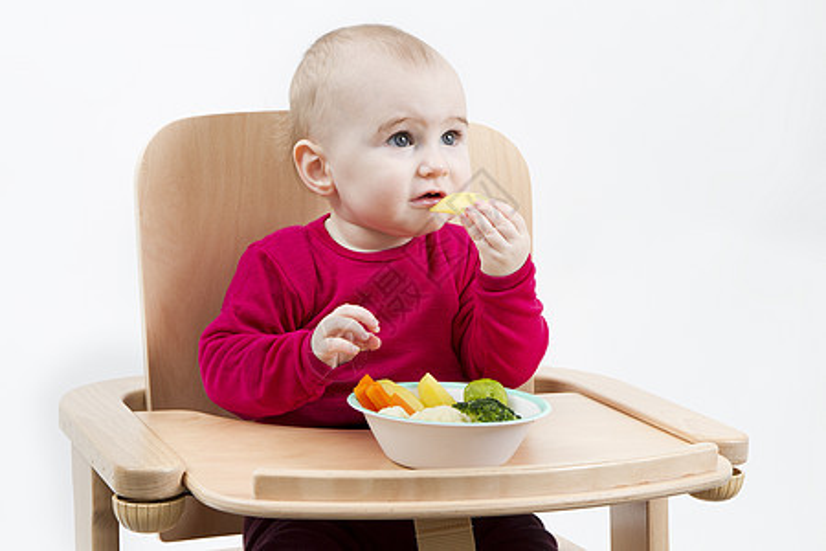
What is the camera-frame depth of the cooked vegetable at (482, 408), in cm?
130.3
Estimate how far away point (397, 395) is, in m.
1.334
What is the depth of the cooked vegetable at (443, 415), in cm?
129.9
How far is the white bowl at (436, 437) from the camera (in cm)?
129.1
